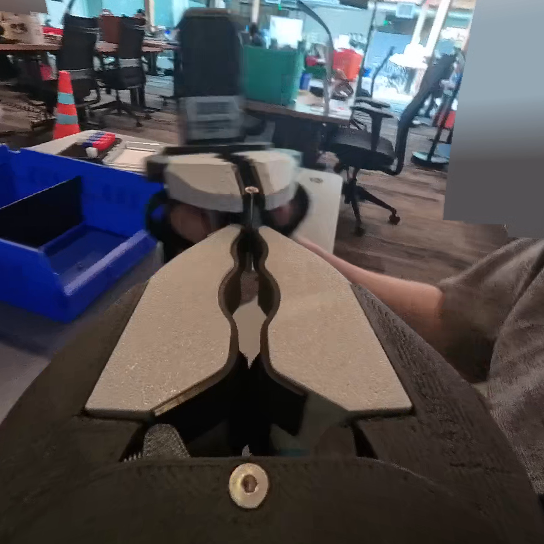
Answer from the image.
depth check: the point at (269,400) vs the black divider at (2,226), which is farther
Answer:
the black divider at (2,226)
depth check: the thin metal screw at (251,200) vs the point at (398,160), which is farther
Answer:
the point at (398,160)
depth check: the point at (275,97) vs the point at (325,247), which is farther
Answer:
the point at (275,97)
depth check: the point at (301,290) vs the point at (369,268), which is farther
Answer:
the point at (369,268)
the depth at the point at (291,361), in centimeters?
Answer:
7.4 centimetres
How far is the thin metal screw at (251,200) located from the black divider at (2,226), in centimeters?
Answer:
41.2 centimetres
Roughly how far is the point at (275,97) from the point at (291,361) in the actual scene, in centimeters?
Answer:
209.8 centimetres
Let me check the distance from the point at (398,160) to the point at (301,290). Give it in centimeters.
Answer:
217.6 centimetres
